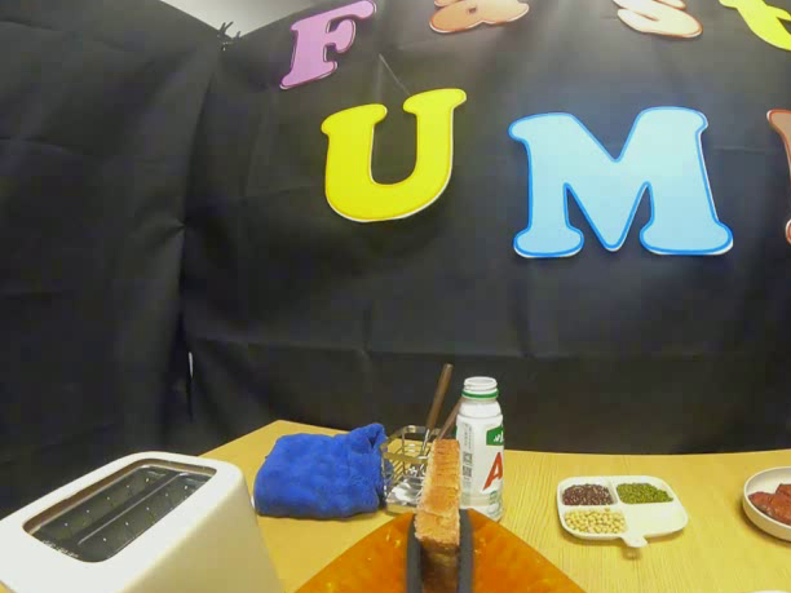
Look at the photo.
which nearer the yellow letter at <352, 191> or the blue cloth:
blue cloth
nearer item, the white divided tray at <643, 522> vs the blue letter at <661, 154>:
white divided tray
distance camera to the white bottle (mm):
433
